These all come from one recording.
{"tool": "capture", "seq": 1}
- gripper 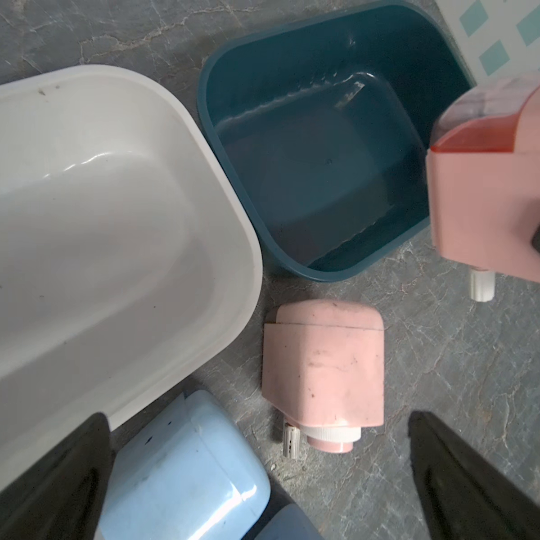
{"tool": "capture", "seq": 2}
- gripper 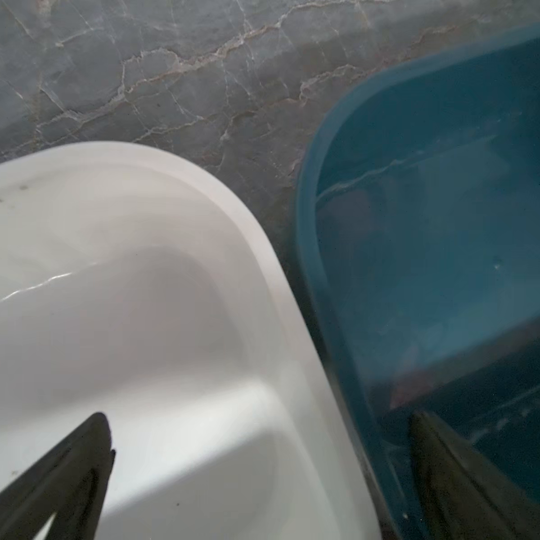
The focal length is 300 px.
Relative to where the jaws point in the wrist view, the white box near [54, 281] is 2.0 cm up.
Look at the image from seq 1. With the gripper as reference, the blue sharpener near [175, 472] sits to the left.
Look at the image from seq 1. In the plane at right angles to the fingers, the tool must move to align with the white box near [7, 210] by 16.0 cm to the left and 2.8 cm up.
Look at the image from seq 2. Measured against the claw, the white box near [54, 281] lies left.
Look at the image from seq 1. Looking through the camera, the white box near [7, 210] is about 19.4 cm away.
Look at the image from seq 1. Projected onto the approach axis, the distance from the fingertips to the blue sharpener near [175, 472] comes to 1.6 cm.
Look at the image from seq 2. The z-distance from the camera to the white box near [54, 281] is 13.4 cm.
